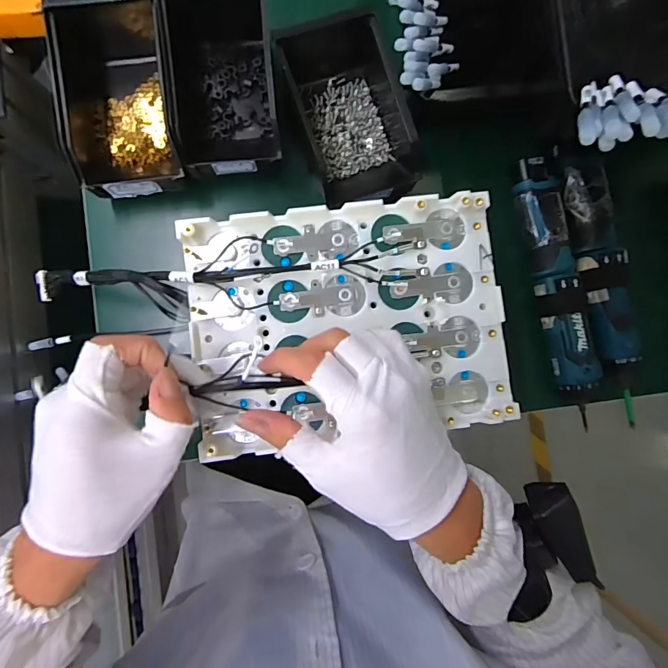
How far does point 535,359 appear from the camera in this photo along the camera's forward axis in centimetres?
46.6

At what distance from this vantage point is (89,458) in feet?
0.685

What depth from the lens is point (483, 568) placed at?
24.9cm

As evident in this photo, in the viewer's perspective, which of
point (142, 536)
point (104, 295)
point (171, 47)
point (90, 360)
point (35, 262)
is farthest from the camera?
point (142, 536)

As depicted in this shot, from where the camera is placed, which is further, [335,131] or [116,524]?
[335,131]

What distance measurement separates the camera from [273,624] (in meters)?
0.337

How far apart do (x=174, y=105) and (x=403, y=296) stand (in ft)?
0.947

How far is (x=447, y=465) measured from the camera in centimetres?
25.1

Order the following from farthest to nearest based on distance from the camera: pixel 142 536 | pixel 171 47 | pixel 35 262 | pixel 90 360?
1. pixel 142 536
2. pixel 35 262
3. pixel 171 47
4. pixel 90 360

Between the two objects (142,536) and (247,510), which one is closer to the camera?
(247,510)

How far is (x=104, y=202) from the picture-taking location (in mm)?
443

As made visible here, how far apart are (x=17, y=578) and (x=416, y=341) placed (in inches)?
11.25

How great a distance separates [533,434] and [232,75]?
1.192 m

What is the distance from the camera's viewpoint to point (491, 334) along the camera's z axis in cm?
31.6

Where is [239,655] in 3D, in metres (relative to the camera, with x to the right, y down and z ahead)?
(-0.071, 0.241, 0.307)

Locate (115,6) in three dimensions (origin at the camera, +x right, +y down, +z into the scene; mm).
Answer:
(-232, -346, 434)

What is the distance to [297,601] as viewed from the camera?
362 millimetres

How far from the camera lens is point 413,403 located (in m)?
0.236

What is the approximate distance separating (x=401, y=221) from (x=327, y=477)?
196 mm

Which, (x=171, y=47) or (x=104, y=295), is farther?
(x=104, y=295)

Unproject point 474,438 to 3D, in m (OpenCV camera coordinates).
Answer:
(0.406, 0.302, 1.186)

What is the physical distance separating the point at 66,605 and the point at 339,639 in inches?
7.80

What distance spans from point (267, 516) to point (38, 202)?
1.670 ft
